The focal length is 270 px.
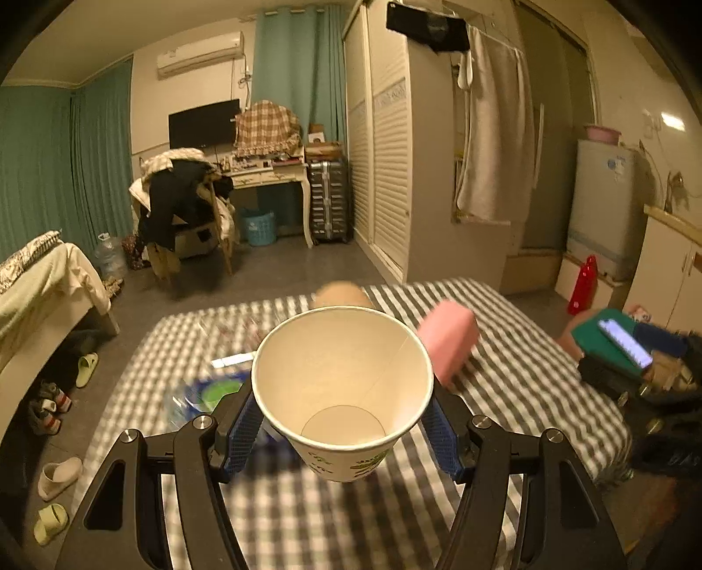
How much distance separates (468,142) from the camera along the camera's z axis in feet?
3.034

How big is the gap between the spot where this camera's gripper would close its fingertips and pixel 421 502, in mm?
126

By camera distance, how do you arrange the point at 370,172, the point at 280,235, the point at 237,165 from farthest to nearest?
the point at 280,235 > the point at 237,165 > the point at 370,172

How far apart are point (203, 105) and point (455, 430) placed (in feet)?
9.317

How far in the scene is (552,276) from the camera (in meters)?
1.407

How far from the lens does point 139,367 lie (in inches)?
10.80

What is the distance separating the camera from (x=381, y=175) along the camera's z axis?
151.2cm

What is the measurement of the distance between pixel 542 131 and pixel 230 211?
2022 mm

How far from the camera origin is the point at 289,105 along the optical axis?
6.378 feet

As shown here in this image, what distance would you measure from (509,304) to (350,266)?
1.501 m

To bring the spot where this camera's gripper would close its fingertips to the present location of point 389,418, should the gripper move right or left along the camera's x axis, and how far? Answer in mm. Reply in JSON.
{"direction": "right", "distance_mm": 24}

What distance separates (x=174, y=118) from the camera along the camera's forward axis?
68.43 inches

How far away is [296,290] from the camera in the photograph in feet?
5.131

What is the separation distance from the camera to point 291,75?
5.867ft

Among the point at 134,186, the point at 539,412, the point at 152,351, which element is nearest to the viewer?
the point at 539,412

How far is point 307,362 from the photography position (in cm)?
12.1

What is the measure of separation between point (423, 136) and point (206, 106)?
82.56 inches

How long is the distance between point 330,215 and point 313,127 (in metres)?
0.888

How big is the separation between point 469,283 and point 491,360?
19.7 centimetres

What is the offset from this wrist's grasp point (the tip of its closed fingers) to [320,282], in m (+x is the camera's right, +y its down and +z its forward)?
(-0.123, -0.143, 1.516)

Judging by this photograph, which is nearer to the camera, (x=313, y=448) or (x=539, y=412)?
(x=313, y=448)

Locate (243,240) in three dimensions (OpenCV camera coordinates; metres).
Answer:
(-0.923, -0.570, 2.394)

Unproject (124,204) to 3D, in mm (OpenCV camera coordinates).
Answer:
(-2353, -1039, 2098)

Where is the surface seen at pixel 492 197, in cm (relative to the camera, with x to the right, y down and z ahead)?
(66.8, -45.5, 99.9)

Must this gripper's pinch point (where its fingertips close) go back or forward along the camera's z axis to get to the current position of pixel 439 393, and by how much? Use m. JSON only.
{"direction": "back", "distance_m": 0.042}

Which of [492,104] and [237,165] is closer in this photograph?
[492,104]

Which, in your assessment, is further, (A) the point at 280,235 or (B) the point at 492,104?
(A) the point at 280,235
